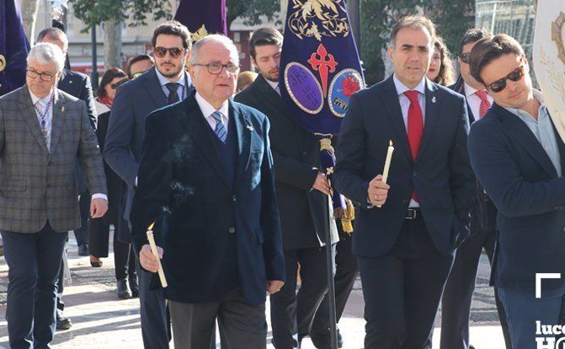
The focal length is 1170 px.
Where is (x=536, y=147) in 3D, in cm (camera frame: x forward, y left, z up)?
(517, -112, 12)

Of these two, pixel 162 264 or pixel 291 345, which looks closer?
pixel 162 264

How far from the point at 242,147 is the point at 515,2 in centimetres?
1087

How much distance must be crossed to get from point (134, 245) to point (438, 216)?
147cm

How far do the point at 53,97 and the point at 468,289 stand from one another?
2846mm

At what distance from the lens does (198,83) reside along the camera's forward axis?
5.25m

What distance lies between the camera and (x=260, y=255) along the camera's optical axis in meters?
5.26

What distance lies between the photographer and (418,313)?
5.70m

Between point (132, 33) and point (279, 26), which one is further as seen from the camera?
point (132, 33)

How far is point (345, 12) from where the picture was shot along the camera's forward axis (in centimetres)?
736

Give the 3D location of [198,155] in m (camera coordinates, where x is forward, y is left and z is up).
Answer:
(5.13, 0.37, 0.08)

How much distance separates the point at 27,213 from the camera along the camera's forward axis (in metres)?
7.08

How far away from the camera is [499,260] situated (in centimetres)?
531

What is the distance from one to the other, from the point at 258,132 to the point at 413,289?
1110mm

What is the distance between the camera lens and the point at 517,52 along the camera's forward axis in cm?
523

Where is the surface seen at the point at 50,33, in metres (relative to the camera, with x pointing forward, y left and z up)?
(8.66, 1.73, 1.05)

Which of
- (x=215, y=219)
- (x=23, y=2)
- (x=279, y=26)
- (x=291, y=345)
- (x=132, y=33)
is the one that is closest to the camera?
(x=215, y=219)

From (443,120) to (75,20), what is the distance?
59.1 metres

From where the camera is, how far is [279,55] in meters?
7.35

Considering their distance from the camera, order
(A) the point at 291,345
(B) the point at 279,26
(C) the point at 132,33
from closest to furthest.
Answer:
1. (A) the point at 291,345
2. (B) the point at 279,26
3. (C) the point at 132,33

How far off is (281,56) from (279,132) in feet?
1.58

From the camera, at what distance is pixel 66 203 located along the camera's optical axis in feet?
23.7
